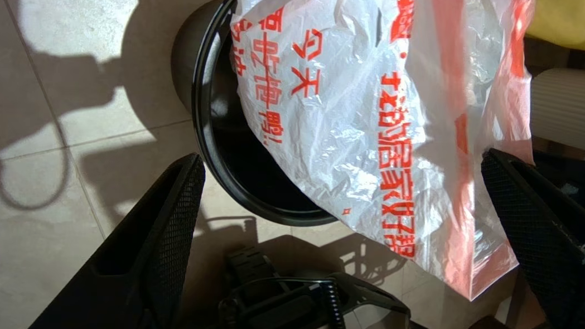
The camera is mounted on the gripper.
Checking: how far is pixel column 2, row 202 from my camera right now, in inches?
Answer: 20
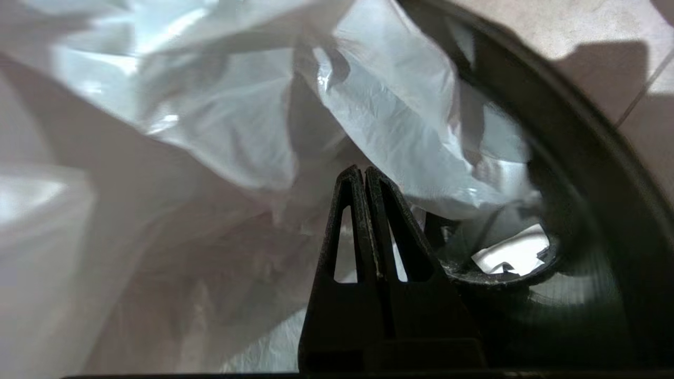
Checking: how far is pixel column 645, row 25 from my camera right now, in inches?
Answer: 10
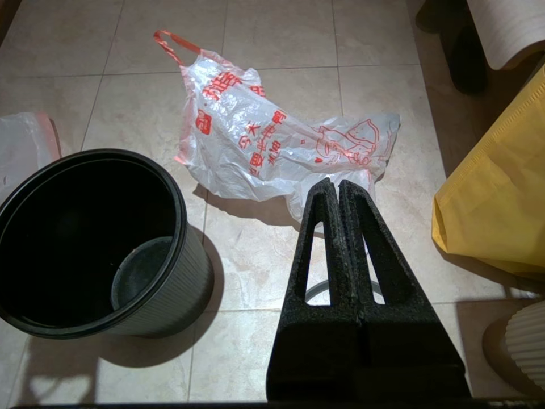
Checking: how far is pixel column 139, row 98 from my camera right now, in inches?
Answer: 36
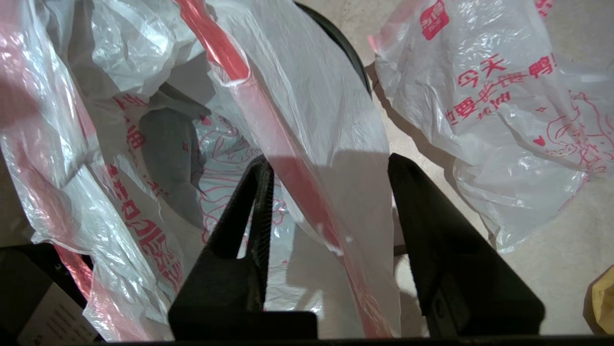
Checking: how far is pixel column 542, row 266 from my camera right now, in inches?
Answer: 19
